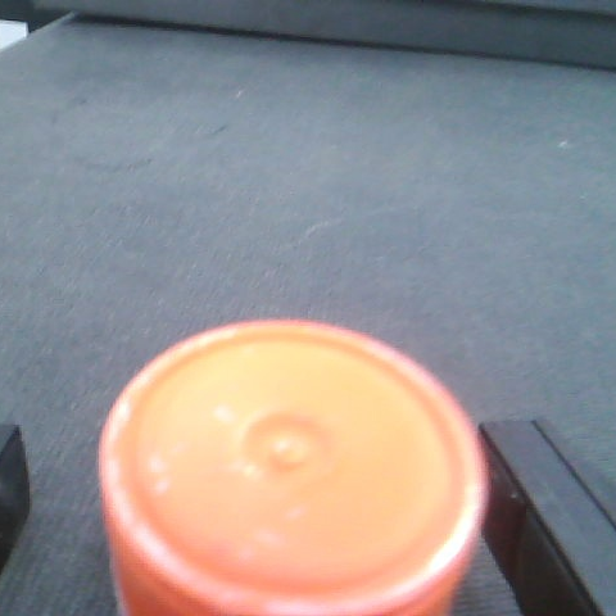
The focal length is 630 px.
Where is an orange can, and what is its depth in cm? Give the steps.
Pixel: (291, 471)
Endpoints: (99, 468), (484, 468)
Size in the image = 484 − 99 = 385 px
True size ≈ 5.2 cm
Depth = focal length × true size ÷ size in the image = 630 × 5.2 ÷ 385 = 8.5 cm
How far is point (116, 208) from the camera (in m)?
0.263
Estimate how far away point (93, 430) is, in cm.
16.8
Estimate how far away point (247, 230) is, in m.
0.257
